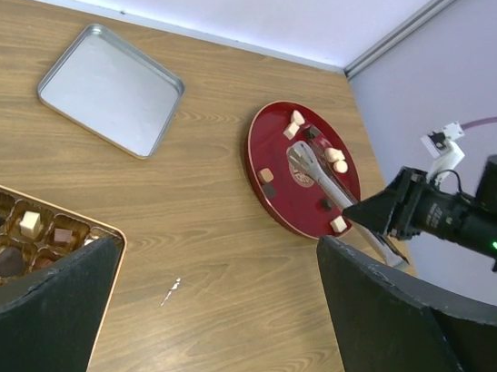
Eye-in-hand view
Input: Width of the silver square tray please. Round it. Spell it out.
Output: Nineteen centimetres.
